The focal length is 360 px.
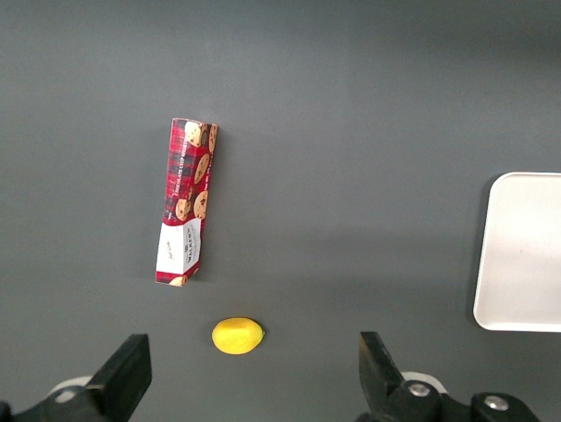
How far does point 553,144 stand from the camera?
54.8cm

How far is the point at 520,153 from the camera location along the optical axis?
54.9cm

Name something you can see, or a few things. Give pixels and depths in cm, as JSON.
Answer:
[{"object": "yellow lemon", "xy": [237, 335], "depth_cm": 55.6}, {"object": "long red cookie box", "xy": [185, 200], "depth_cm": 48.7}]

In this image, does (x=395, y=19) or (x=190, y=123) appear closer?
(x=190, y=123)

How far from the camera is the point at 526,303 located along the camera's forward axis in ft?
1.92

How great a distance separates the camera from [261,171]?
1.813 feet

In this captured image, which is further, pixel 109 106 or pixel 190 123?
pixel 109 106

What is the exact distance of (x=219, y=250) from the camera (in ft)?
1.88

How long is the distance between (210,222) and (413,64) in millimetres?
384

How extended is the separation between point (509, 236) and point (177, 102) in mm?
555

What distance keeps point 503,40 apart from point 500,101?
0.277 feet

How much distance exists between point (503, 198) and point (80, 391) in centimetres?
61.4

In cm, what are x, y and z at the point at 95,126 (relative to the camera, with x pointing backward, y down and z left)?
(-53.5, -12.6, 27.6)

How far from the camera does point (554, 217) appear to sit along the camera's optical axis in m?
0.56

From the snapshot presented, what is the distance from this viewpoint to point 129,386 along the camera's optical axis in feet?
0.39

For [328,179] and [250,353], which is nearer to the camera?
[328,179]

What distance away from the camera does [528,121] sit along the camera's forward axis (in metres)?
0.54

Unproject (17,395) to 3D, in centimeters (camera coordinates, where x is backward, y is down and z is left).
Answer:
(-62.2, 32.5, 46.5)
